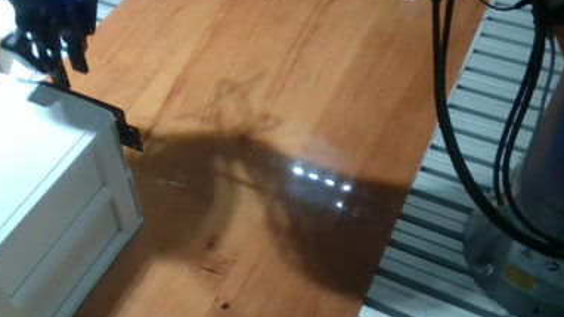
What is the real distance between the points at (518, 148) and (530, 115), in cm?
3.6
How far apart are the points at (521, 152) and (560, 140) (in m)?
0.045
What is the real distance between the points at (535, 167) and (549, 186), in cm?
2.5
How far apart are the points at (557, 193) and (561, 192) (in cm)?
0.5
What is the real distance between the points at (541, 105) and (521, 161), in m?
0.061
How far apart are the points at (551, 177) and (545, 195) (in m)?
0.019
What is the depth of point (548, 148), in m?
0.682
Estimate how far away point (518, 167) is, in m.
0.711
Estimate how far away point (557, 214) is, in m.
0.675
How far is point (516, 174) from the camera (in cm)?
71.5
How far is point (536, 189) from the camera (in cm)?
68.7
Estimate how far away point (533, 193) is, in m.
0.691
